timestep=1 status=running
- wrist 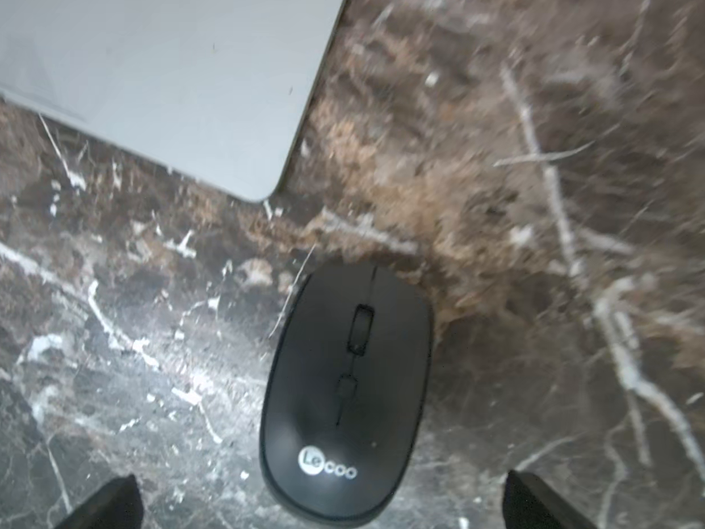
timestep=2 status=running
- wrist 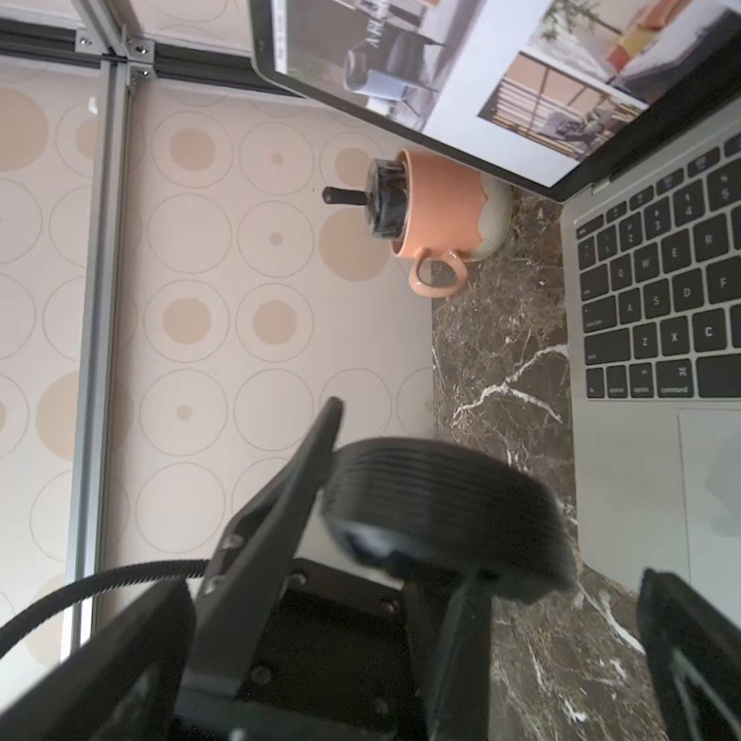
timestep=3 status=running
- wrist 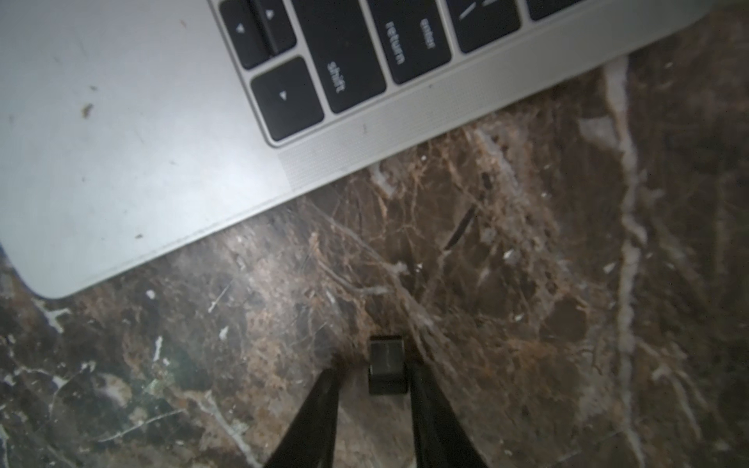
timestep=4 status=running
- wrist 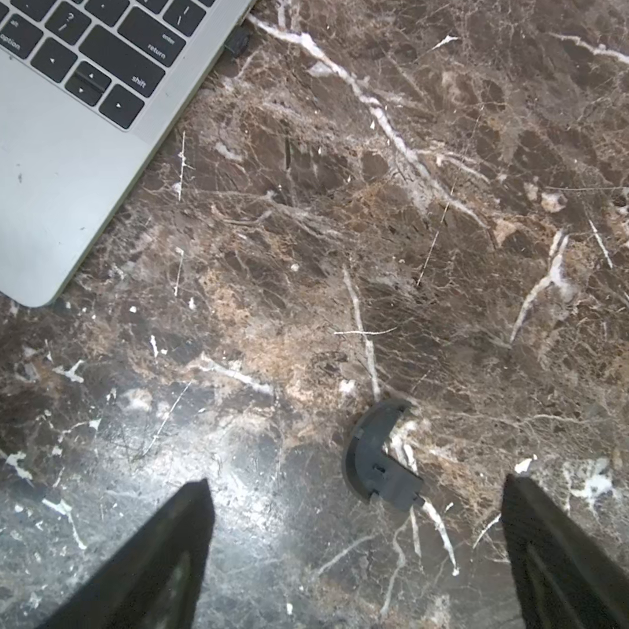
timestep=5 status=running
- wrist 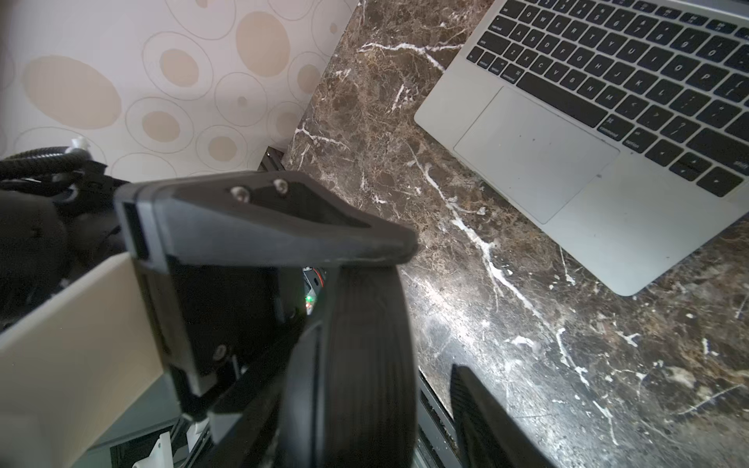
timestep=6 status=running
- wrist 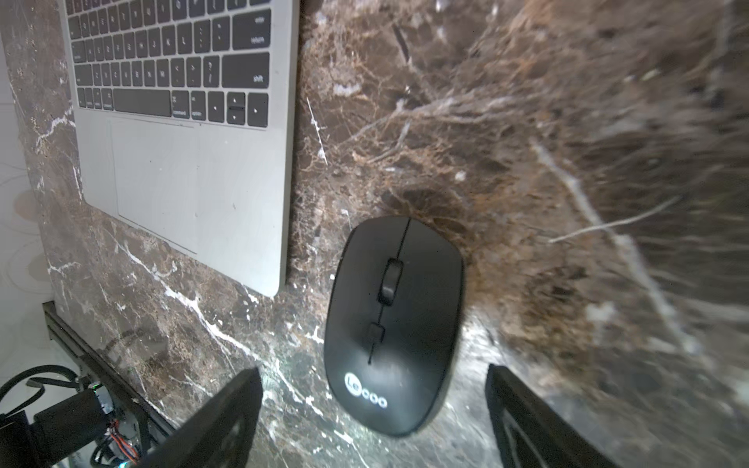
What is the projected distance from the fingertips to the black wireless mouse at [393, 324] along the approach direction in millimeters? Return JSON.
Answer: {"value_mm": 15}
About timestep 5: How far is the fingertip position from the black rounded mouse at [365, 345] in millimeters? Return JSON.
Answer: {"value_mm": 38}
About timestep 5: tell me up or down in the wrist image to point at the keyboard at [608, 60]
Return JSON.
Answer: {"value": "up"}
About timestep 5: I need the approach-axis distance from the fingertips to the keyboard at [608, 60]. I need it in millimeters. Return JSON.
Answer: {"value_mm": 226}
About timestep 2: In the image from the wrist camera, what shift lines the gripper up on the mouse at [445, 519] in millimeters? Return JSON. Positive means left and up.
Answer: {"left_mm": -5, "up_mm": 15}
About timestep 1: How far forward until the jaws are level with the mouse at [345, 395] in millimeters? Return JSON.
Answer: {"value_mm": 42}
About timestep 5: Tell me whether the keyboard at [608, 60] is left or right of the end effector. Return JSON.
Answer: {"value": "right"}
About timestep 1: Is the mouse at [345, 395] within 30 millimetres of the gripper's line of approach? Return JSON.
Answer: {"value": true}
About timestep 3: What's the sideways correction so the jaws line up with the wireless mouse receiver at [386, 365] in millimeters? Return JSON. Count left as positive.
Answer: {"left_mm": -4}
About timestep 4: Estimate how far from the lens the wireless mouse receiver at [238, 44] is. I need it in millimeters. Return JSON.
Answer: {"value_mm": 204}
